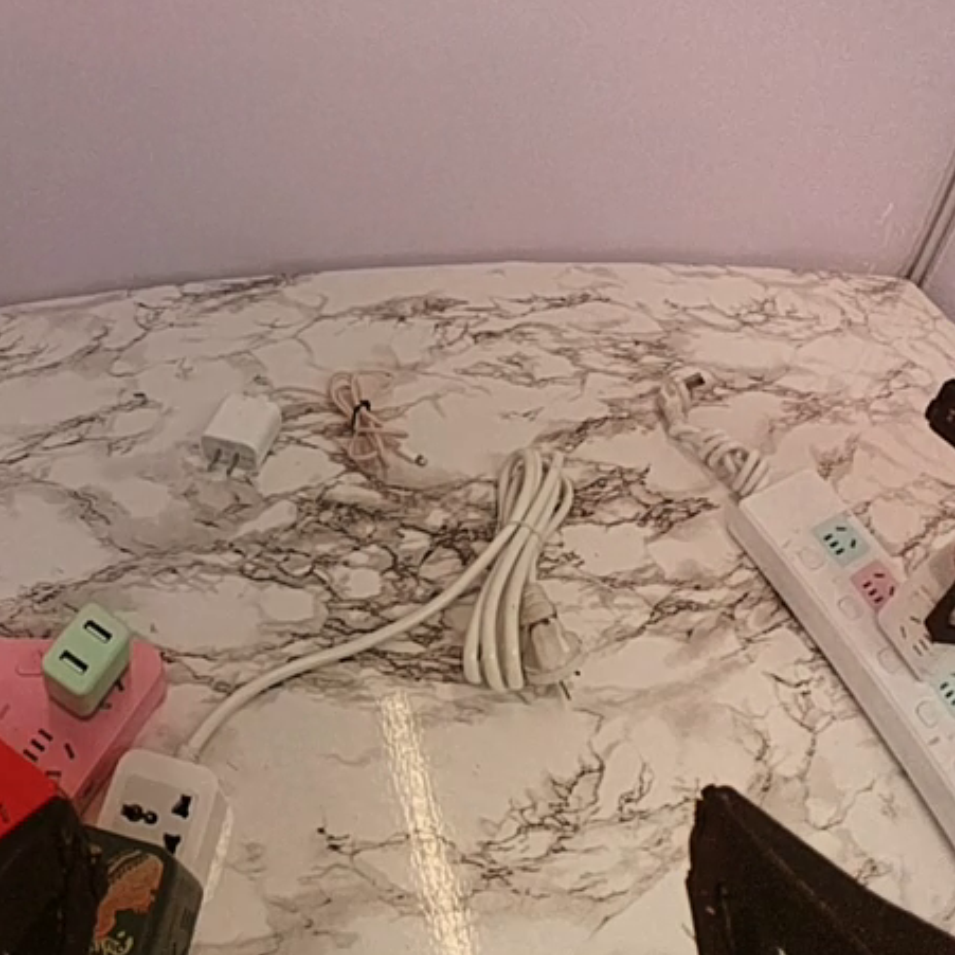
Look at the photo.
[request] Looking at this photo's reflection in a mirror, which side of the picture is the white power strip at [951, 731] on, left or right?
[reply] Left.
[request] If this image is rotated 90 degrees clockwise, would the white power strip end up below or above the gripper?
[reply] Below.
